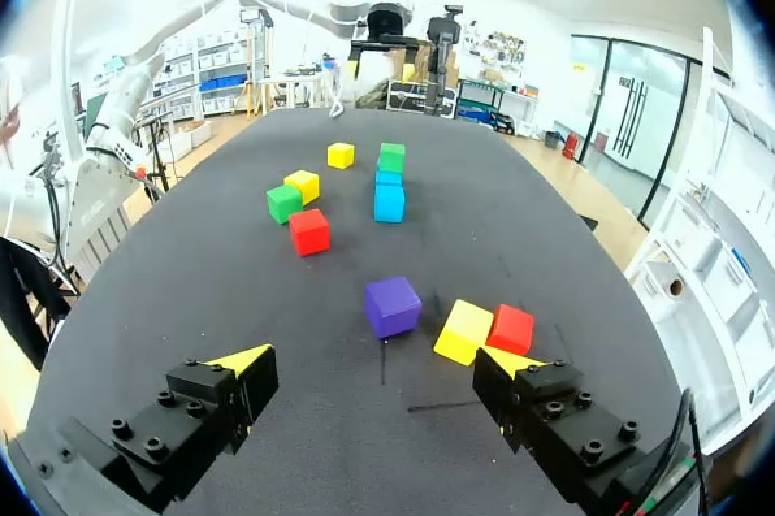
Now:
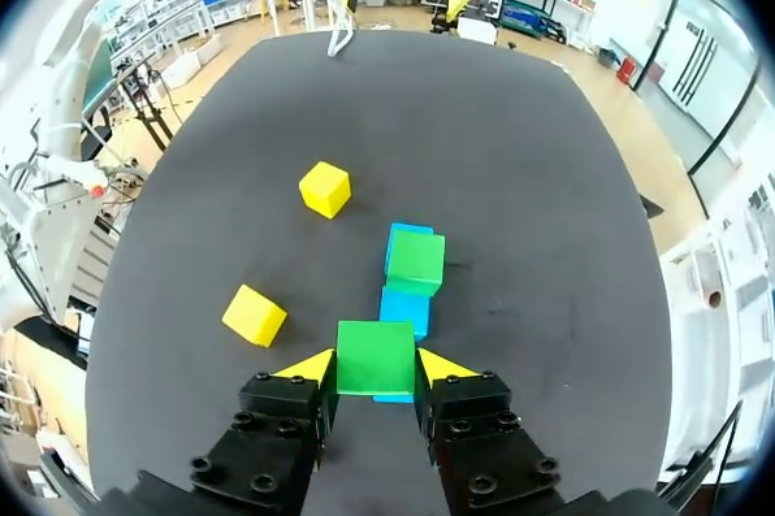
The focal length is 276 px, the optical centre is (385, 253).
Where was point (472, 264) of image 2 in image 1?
[423, 183]
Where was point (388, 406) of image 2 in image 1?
[383, 224]
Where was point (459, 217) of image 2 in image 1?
[413, 170]
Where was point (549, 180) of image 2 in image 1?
[467, 163]
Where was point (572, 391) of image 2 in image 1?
[507, 232]
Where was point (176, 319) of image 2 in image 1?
[234, 203]
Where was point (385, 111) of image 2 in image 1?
[368, 139]
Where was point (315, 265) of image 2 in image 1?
[335, 181]
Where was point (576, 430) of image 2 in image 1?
[524, 252]
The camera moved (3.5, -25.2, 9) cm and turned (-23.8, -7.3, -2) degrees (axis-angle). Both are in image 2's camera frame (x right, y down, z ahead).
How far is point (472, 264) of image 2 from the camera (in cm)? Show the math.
In image 1: (423, 183)
Lens distortion: small
Corrected for the turn = (423, 183) rotated by (23.8, 7.3, 2) degrees = (479, 35)
Shift in y = 35 - 264 = -229 px
Pixels from centre = 35 - 253 = -218 px
Depth = (focal length * move down - pixels from centre * move ahead) / shift = (276 * (-25.2) - (-218) * 9) / (-229) = (-6955.2 - (-1962)) / (-229) = -4993.2 / (-229) = 21.8 cm
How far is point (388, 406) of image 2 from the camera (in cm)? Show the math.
In image 1: (383, 224)
Lens distortion: too large to triangulate
Depth by eye: about 16.8 cm
